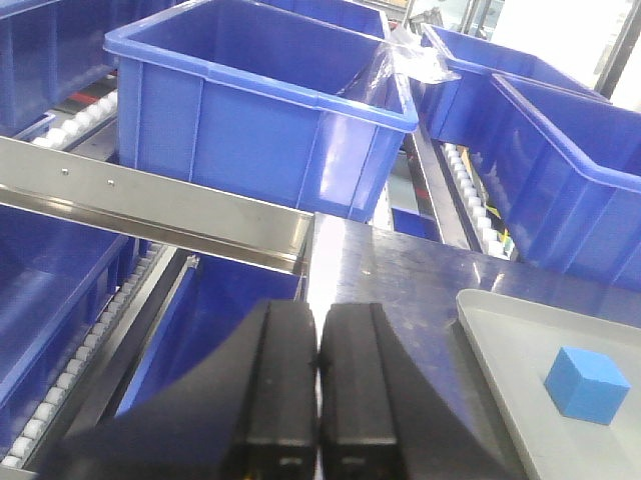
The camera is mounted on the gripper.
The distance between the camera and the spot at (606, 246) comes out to 23.7 inches.
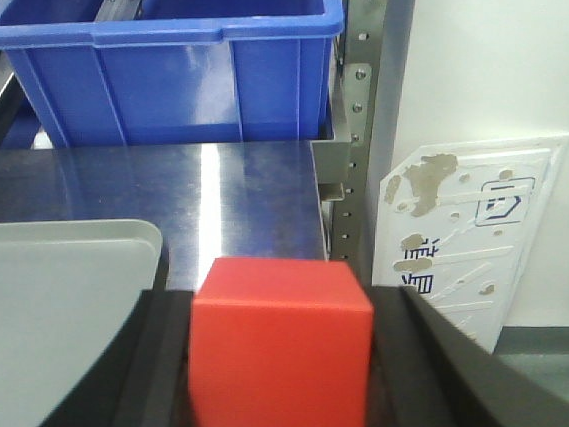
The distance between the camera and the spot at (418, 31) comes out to 28.2 inches.
